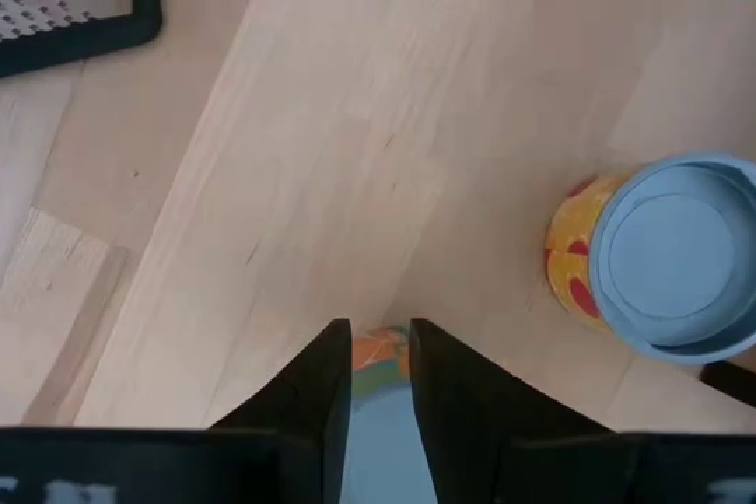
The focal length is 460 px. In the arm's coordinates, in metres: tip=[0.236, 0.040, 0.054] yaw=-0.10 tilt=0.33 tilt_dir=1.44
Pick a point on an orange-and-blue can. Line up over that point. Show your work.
Orange-and-blue can: at (377, 345)
Spot straight below the gripper: (361, 304)
Gap right in the image ~ 0.004 m
Gap up in the image ~ -0.011 m
Image right, in the arm's axes = (cos(yaw), sin(yaw)) = (cos(-0.10), sin(-0.10)) = (0.995, -0.100)
Image up, in the arm's axes = (-sin(yaw), cos(yaw)) = (0.100, 0.995)
Move = gap right * image right + gap up * image up = 0.004 * (0.995, -0.100) + (-0.011) * (0.100, 0.995) = (0.003, -0.011) m
Goal = tip + move = (0.236, 0.040) + (0.003, -0.011) = (0.239, 0.029) m
Length of the move = sqrt(0.003**2 + (-0.011)**2) = 0.011 m
Lined up before the move (within 0.02 m)? 0.011 < 0.02, so yes
